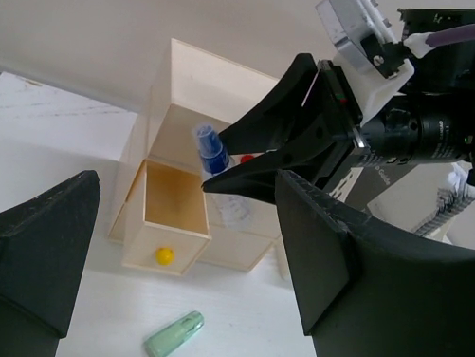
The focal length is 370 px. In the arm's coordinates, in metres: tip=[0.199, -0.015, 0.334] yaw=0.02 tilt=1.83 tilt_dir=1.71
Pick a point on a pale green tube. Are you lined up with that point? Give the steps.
Pale green tube: at (159, 346)
Going straight down, the gripper lands: below the picture
Error right in the picture ≈ 0.099 m
Error up in the picture ≈ 0.097 m
Picture right, in the arm's axes = (cos(yaw), sin(yaw)) = (cos(0.02), sin(0.02)) = (1.000, 0.020)
Picture up, in the arm's axes = (-sin(yaw), cos(yaw)) = (-0.020, 1.000)
Move = error right × picture right + error up × picture up = 0.099 × (1.000, 0.020) + 0.097 × (-0.020, 1.000) = (0.097, 0.099) m
New position = tip + move = (0.199, -0.015) + (0.097, 0.099) = (0.296, 0.084) m
Distance to move = √(0.097² + 0.099²) = 0.139 m
Lined up (within 0.02 m)? 0.139 ≥ 0.02, so no
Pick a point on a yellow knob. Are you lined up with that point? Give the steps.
Yellow knob: at (163, 254)
Going straight down, the gripper lands: below the picture
Error right in the picture ≈ 0.060 m
Error up in the picture ≈ 0.131 m
Picture right, in the arm's axes = (cos(yaw), sin(yaw)) = (cos(0.02), sin(0.02)) = (1.000, 0.020)
Picture up, in the arm's axes = (-sin(yaw), cos(yaw)) = (-0.020, 1.000)
Move = error right × picture right + error up × picture up = 0.060 × (1.000, 0.020) + 0.131 × (-0.020, 1.000) = (0.057, 0.132) m
New position = tip + move = (0.199, -0.015) + (0.057, 0.132) = (0.256, 0.117) m
Distance to move = √(0.057² + 0.132²) = 0.144 m
Lined up (within 0.02 m)? 0.144 ≥ 0.02, so no
